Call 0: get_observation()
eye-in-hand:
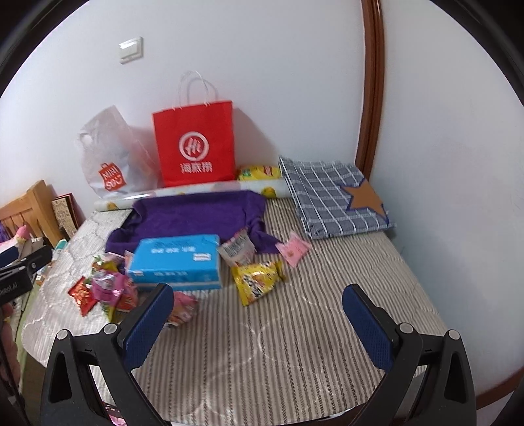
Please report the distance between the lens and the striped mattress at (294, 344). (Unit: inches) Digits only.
9.7
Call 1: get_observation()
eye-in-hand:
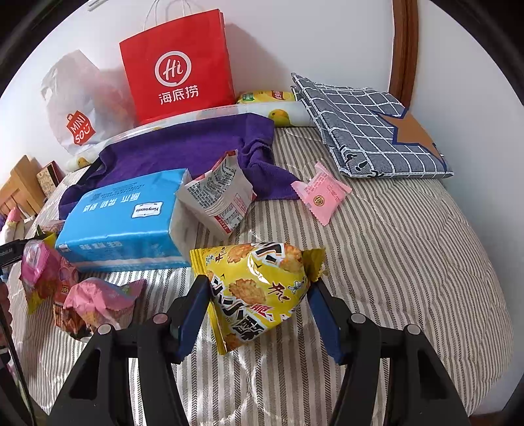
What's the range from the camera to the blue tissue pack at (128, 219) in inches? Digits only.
5.4
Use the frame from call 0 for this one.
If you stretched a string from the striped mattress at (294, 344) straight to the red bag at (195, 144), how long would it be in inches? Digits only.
20.8
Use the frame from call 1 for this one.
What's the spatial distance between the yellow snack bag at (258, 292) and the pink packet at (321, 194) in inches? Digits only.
5.6
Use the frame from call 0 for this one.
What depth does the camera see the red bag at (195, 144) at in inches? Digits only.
20.1
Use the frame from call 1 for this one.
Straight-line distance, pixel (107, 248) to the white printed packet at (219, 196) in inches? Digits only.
4.4
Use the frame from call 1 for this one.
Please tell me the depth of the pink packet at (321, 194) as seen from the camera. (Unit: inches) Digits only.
7.8
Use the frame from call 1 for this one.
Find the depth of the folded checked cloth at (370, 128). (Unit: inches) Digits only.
11.3
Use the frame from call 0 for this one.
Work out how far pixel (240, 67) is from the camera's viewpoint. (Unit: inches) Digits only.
18.2
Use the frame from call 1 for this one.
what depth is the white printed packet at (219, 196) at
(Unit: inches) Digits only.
6.7
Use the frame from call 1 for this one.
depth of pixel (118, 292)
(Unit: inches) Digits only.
4.8
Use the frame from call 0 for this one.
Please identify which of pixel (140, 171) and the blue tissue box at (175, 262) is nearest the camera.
blue tissue box at (175, 262)
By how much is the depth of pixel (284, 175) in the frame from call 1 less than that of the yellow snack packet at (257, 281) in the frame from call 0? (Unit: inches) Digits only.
3.2
